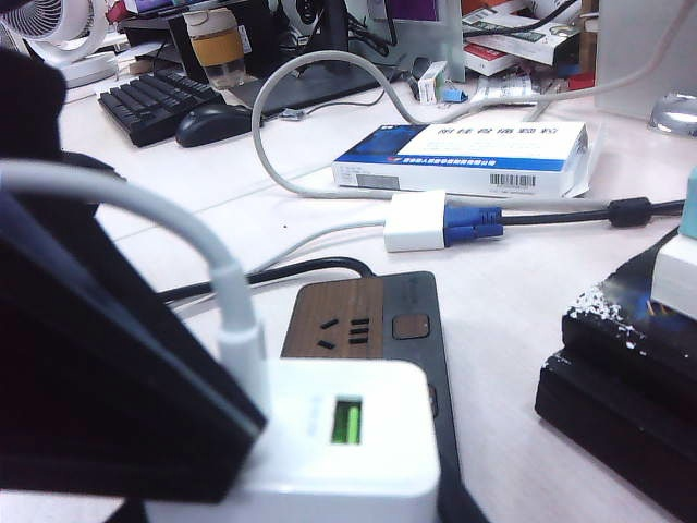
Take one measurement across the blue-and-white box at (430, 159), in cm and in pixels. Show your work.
Actual span ≈ 20.0 cm
Edge pixels: (337, 159), (587, 159)
Span in the image = 587 - 337 = 250 px
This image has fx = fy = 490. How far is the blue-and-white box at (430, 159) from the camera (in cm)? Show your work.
Distance from the camera = focal length * actual span / span in the image = 490 * 20.0 / 250 = 39.2 cm
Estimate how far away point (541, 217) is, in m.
0.319
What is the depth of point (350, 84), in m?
0.736
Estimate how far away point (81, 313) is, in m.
0.057
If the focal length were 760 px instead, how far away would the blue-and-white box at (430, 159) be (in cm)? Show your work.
Distance from the camera = focal length * actual span / span in the image = 760 * 20.0 / 250 = 60.8 cm
